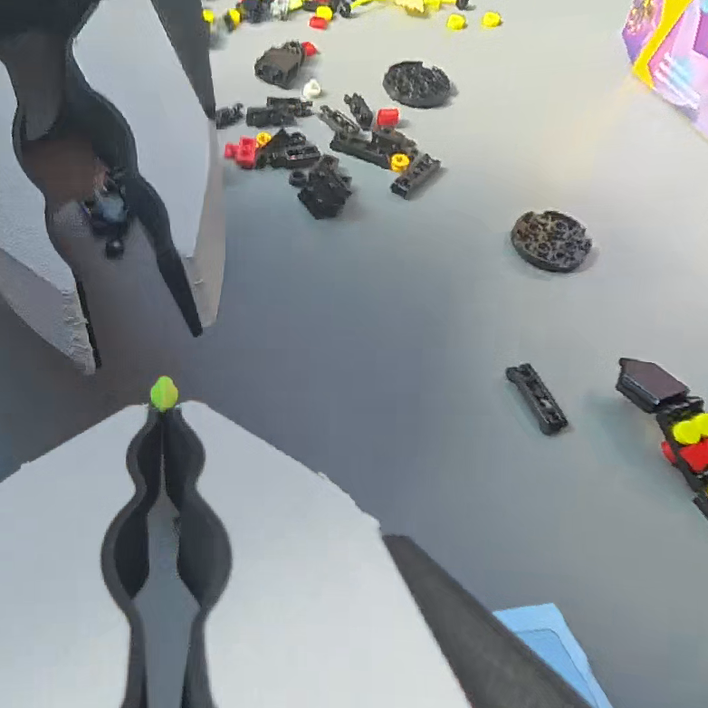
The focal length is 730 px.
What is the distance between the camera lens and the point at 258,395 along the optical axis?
0.268 m

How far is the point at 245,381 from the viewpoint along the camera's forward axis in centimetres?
27.1

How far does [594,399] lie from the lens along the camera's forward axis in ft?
0.990

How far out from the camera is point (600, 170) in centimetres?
39.1
